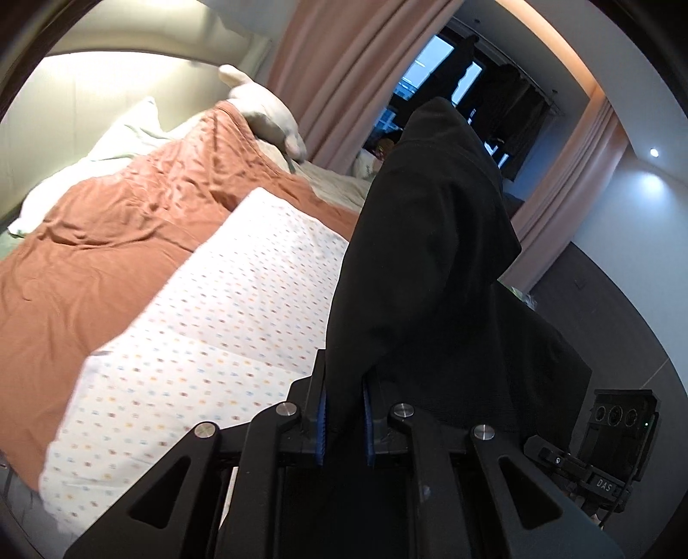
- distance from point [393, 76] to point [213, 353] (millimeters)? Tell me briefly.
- The actual distance between point [393, 76] and point [213, 353] is close to 1469mm.
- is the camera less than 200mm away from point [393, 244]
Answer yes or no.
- yes
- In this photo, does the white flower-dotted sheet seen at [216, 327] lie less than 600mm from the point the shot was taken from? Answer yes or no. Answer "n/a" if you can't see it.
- yes
